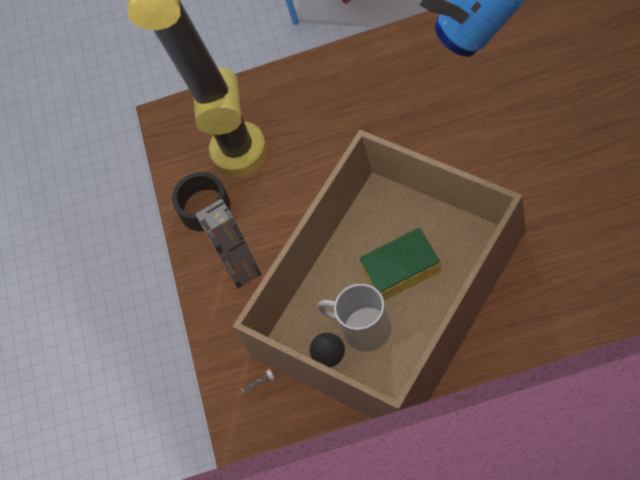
How far back from the lens is the mug at (360, 317)? Answer: 209 centimeters
Distance of the spot at (334, 328) from the lens? Answer: 209 centimeters
What is the depth value of the sponge at (401, 263)? Answer: 208 centimeters
How far is it from the sponge at (401, 263) over to the mug at (360, 317)? Answer: 11 centimeters
